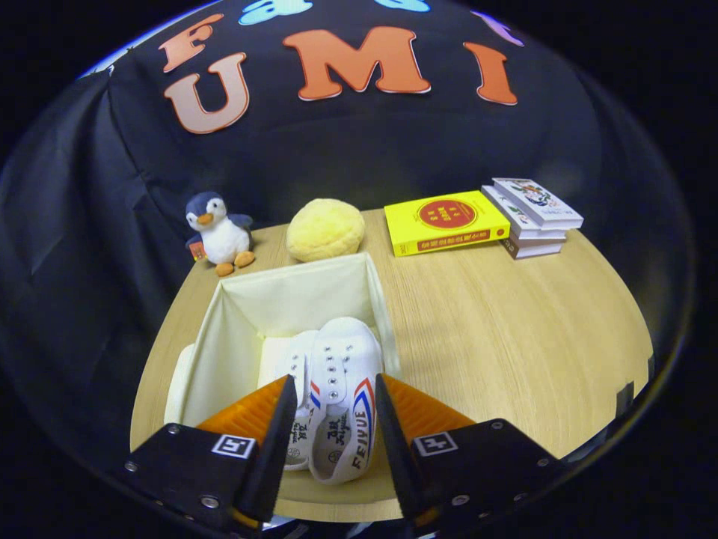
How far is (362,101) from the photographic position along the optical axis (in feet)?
1.702

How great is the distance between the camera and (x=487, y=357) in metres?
0.311

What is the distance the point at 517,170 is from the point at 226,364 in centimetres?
95.5

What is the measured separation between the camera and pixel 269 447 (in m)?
0.064

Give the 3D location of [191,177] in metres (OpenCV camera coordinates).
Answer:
(-0.557, -0.369, 0.637)

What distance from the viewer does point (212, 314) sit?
0.252 metres

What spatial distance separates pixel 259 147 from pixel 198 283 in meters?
0.483

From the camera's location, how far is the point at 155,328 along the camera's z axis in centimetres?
68.8

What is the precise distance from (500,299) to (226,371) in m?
0.457

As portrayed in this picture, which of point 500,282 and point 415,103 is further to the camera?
point 415,103

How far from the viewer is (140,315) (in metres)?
0.635

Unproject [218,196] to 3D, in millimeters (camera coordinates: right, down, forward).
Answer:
(-315, -196, 471)

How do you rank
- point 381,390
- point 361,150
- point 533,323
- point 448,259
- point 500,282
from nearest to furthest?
point 381,390
point 533,323
point 500,282
point 448,259
point 361,150

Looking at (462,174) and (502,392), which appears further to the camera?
(462,174)

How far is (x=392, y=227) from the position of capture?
0.559m

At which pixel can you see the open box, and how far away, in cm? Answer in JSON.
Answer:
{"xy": [288, 288], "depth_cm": 29.7}

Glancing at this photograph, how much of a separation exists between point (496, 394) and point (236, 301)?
0.392 metres

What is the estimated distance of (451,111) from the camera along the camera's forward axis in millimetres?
526
